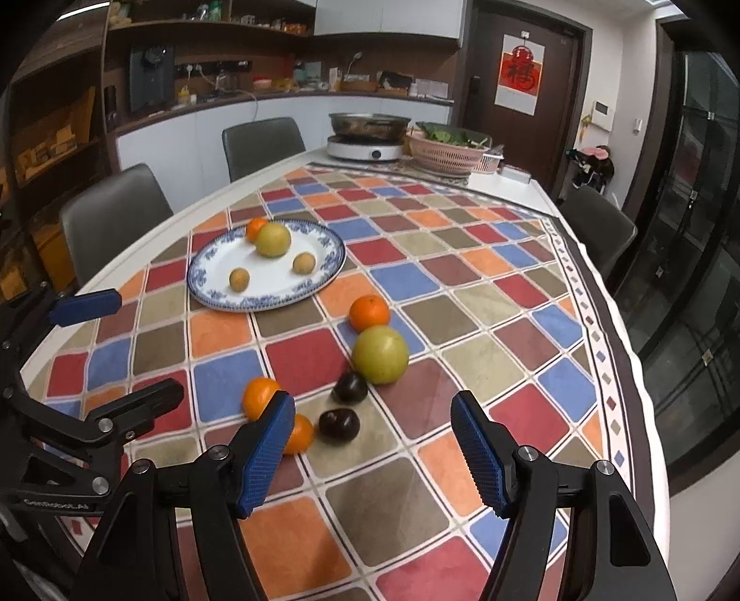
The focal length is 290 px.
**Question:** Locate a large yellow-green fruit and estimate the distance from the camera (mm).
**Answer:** column 381, row 354, 223 mm

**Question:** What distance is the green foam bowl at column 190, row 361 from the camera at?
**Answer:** The camera can't see the green foam bowl from here.

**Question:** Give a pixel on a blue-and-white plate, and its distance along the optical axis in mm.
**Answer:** column 213, row 266, 357 mm

